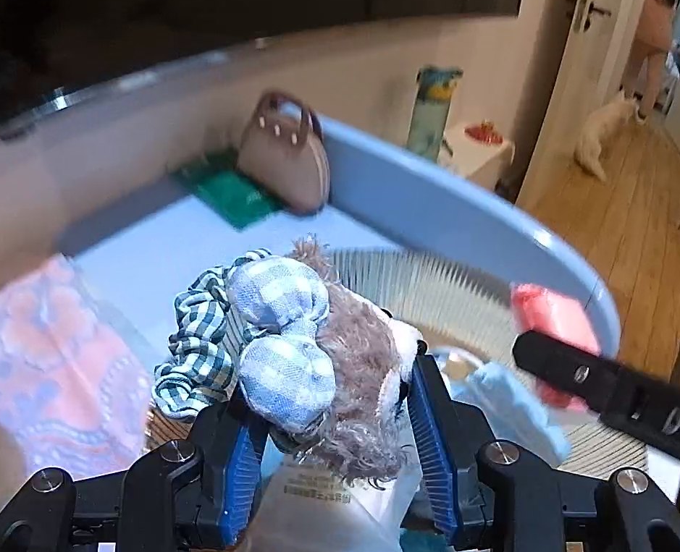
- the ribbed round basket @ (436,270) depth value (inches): 13.1
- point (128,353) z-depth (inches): 11.4
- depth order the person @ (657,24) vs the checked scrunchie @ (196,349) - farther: person
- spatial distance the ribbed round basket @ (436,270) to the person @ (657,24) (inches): 139.4
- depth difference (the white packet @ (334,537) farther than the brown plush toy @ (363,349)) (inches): 1.8
